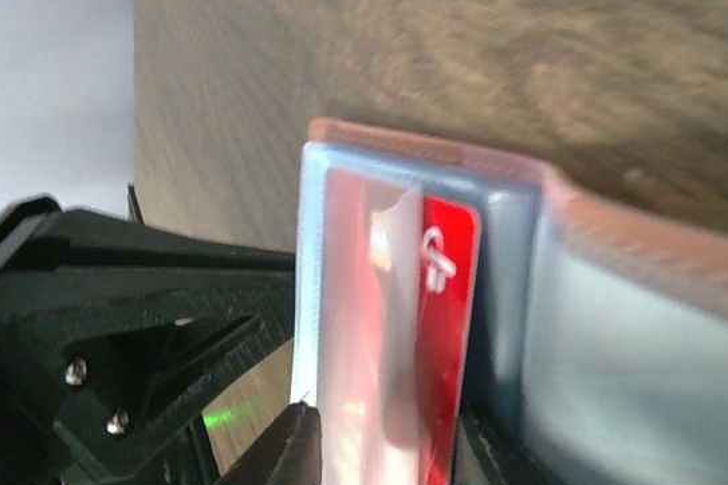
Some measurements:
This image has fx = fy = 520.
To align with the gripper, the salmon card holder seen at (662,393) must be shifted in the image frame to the left.
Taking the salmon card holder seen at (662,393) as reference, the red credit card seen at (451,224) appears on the left side in the photo.
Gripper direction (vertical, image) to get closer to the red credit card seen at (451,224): up.
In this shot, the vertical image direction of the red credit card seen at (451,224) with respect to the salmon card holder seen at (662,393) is up.
